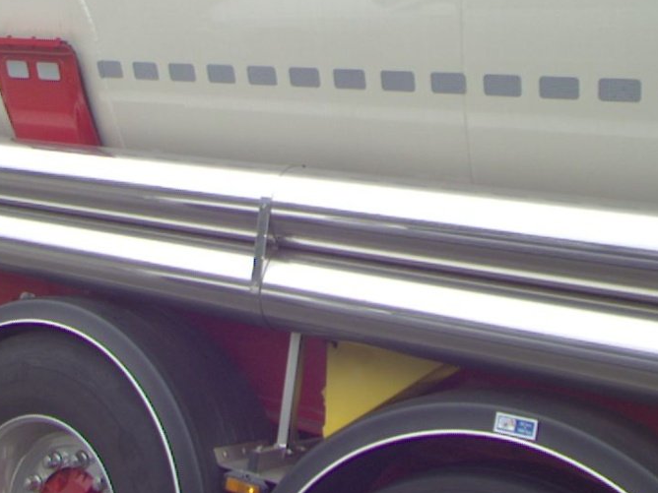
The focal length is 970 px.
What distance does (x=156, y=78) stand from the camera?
2.70 meters

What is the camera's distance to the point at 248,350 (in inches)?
113

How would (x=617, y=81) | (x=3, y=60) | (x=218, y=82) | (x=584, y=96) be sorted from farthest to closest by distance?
(x=3, y=60)
(x=218, y=82)
(x=584, y=96)
(x=617, y=81)

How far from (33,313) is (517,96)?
197 centimetres

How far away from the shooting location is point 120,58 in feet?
8.60

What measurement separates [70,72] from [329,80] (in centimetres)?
88

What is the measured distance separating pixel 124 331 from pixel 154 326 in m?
0.12

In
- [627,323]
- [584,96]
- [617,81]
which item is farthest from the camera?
[627,323]

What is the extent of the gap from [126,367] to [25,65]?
3.10 feet

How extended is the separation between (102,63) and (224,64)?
19.7 inches

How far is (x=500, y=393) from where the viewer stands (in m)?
2.53

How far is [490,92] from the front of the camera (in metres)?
2.24

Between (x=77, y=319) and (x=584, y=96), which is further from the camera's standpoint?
(x=77, y=319)

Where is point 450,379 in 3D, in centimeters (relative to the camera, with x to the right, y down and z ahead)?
(31, 33, 255)

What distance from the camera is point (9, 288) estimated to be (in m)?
3.36

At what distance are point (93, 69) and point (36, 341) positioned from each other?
1.07 meters

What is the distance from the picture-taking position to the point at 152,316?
2.98 meters

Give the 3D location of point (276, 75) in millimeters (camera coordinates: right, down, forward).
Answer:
(-135, -410, 2403)

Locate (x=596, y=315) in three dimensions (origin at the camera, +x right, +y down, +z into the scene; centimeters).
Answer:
(104, 26, 387)

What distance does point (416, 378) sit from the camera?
8.68 feet

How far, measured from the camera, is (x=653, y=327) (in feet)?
12.5

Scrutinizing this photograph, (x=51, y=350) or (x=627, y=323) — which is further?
(x=627, y=323)
